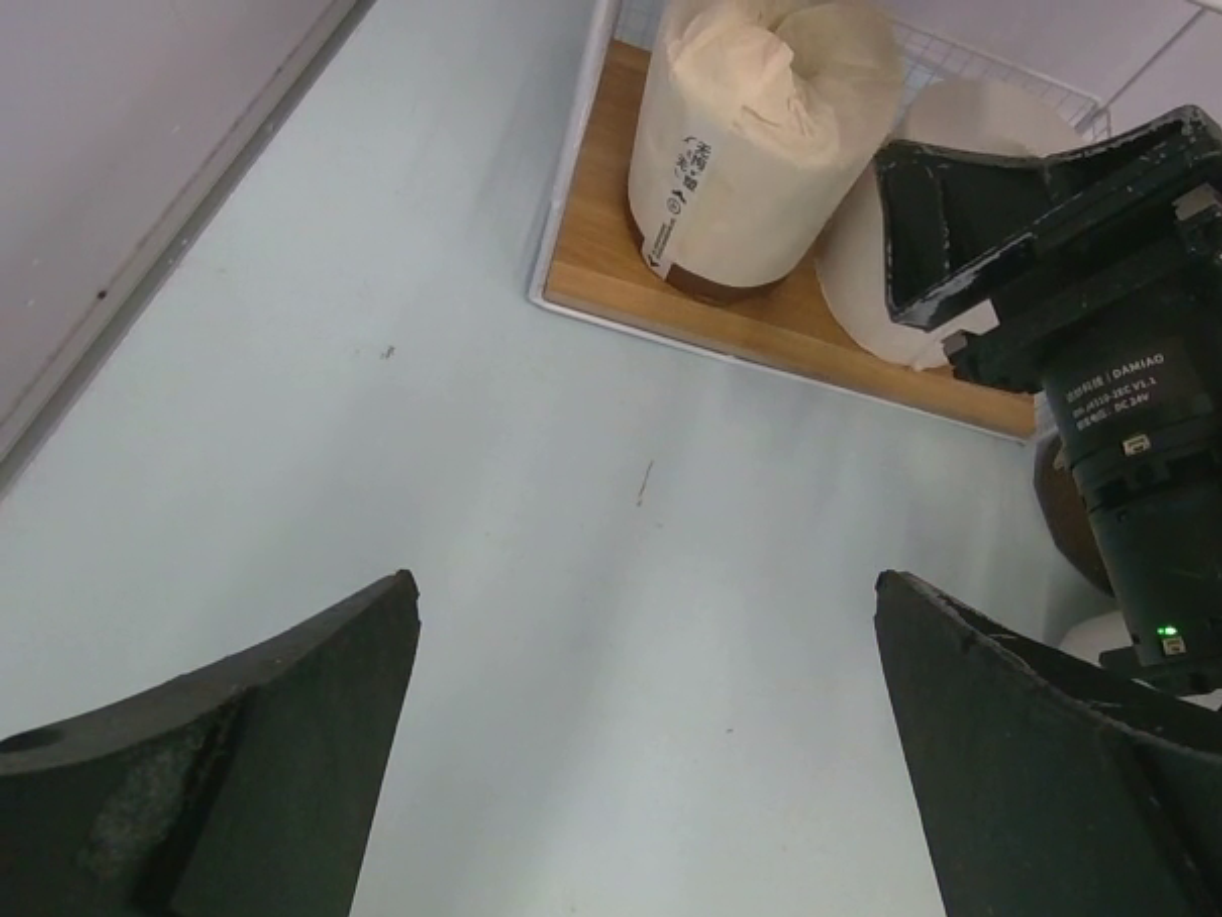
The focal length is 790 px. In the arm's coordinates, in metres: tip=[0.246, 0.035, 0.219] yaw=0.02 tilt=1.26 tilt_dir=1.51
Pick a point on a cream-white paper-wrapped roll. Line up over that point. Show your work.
Cream-white paper-wrapped roll: at (770, 102)
Spot straight below the gripper: (530, 703)
Offset right in the picture ≈ 0.071 m
Offset up in the picture ≈ 0.222 m
Picture right, in the arm's axes = (cos(yaw), sin(yaw)) = (cos(0.02), sin(0.02)) = (1.000, 0.020)
Picture up, in the arm's axes = (-sin(yaw), cos(yaw)) = (-0.020, 1.000)
Move = offset right × picture right + offset up × picture up = 0.071 × (1.000, 0.020) + 0.222 × (-0.020, 1.000) = (0.067, 0.223) m
New position = tip + move = (0.246, 0.035) + (0.067, 0.223) = (0.313, 0.258) m
Length of the move = √(0.067² + 0.223²) = 0.233 m
Lined up already (within 0.02 m)? 0.233 ≥ 0.02, so no
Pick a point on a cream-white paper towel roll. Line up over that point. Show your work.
Cream-white paper towel roll: at (972, 116)
Spot straight below the gripper: (530, 703)
Offset right in the picture ≈ 0.186 m
Offset up in the picture ≈ 0.265 m
Picture right, in the arm's axes = (cos(yaw), sin(yaw)) = (cos(0.02), sin(0.02)) = (1.000, 0.020)
Picture up, in the arm's axes = (-sin(yaw), cos(yaw)) = (-0.020, 1.000)
Move = offset right × picture right + offset up × picture up = 0.186 × (1.000, 0.020) + 0.265 × (-0.020, 1.000) = (0.181, 0.269) m
New position = tip + move = (0.246, 0.035) + (0.181, 0.269) = (0.427, 0.304) m
Length of the move = √(0.181² + 0.269²) = 0.324 m
Lined up already (within 0.02 m)? 0.324 ≥ 0.02, so no
